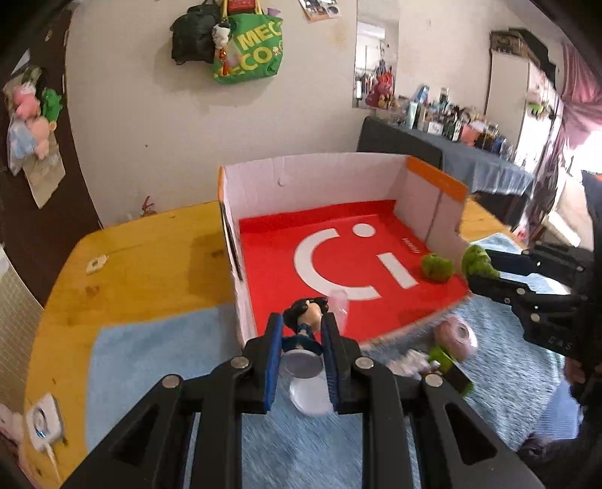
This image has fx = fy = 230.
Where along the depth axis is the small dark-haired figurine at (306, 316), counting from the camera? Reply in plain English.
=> Its depth is about 123 mm.
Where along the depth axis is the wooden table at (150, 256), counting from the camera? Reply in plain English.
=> Its depth is about 297 mm.
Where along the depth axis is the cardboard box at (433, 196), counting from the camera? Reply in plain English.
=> Its depth is about 276 mm.
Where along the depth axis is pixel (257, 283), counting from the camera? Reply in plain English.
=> Its depth is about 254 mm.
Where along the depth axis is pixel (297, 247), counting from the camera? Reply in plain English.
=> Its depth is about 299 mm.
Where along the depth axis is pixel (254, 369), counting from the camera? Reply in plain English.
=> Its depth is about 77 mm.
